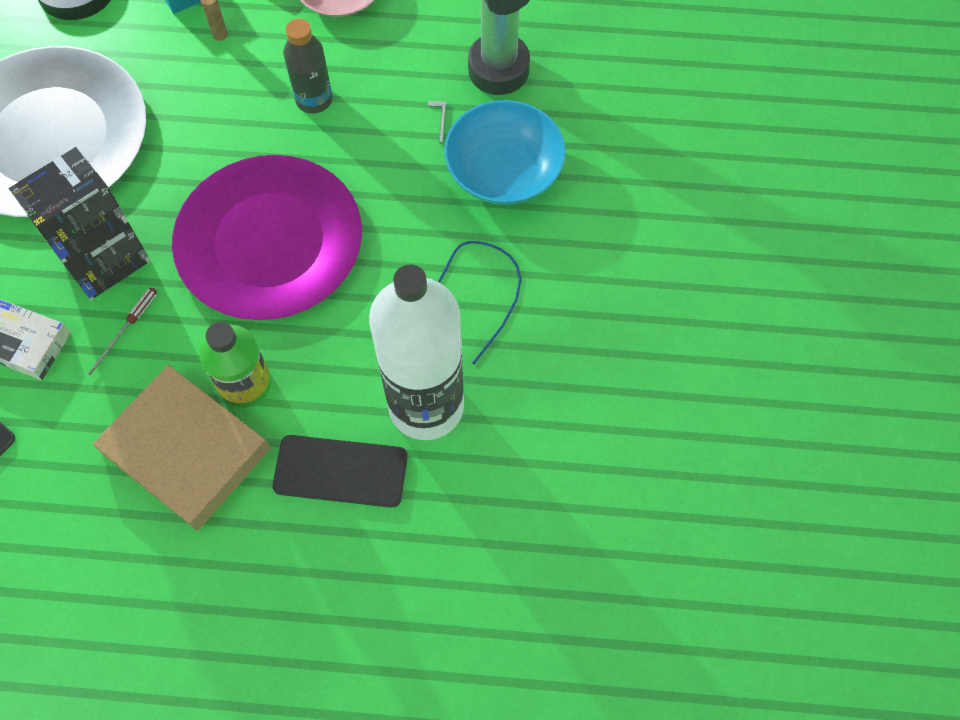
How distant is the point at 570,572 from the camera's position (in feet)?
3.869

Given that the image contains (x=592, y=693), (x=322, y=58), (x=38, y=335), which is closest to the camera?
(x=592, y=693)

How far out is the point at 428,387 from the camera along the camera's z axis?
1097mm

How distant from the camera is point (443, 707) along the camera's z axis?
3.685 feet

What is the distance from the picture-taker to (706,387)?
1.266 m

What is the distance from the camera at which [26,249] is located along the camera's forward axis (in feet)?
4.399

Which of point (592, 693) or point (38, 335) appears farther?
point (38, 335)

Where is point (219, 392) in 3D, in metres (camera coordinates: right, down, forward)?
(-0.298, 0.037, 1.239)

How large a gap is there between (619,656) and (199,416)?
1.741 ft

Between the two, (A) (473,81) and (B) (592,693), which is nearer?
(B) (592,693)

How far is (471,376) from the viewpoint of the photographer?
1.272m

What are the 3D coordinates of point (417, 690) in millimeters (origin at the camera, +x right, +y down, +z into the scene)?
(-65, 345, 1130)

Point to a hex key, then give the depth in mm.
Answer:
[442,118], 1411 mm

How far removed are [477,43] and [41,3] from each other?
1.968 ft

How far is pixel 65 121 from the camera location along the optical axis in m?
1.412

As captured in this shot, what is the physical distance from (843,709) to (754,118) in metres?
0.740

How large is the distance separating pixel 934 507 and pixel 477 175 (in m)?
0.670

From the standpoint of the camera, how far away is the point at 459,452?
1234mm
